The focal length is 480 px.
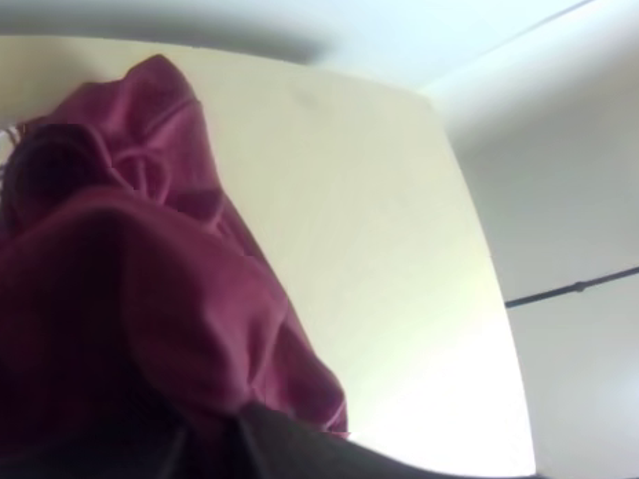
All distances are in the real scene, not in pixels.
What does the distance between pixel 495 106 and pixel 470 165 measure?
0.382 metres

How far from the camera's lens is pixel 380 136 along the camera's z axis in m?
0.511

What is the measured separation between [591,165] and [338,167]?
1.294 metres

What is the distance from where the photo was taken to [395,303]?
431mm

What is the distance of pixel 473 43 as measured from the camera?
2.675ft

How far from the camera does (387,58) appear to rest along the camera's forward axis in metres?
0.775

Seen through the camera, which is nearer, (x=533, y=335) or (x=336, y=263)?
(x=336, y=263)

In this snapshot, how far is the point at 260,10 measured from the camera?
51.2 centimetres

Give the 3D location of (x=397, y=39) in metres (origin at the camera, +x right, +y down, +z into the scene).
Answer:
(0.137, -0.320, 0.714)

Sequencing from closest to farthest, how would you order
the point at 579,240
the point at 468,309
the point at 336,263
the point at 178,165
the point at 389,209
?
the point at 178,165 < the point at 336,263 < the point at 389,209 < the point at 468,309 < the point at 579,240

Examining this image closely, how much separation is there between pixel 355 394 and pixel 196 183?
0.675 ft

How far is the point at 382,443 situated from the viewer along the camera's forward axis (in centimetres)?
36.2

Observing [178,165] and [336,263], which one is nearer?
[178,165]

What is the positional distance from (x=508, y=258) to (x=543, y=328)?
25.7 centimetres

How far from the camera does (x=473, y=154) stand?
163.1cm

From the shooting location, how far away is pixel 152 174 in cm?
22.7

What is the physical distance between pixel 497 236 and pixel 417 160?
3.623ft

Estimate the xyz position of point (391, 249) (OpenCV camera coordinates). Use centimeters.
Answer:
(7.0, 0.9, 45.3)

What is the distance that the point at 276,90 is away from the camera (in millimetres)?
399

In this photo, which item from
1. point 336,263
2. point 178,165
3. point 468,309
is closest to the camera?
point 178,165

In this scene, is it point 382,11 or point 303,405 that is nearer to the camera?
point 303,405

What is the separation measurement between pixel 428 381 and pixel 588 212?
123.4 centimetres

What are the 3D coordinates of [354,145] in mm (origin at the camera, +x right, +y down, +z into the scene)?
(36, -92, 462)
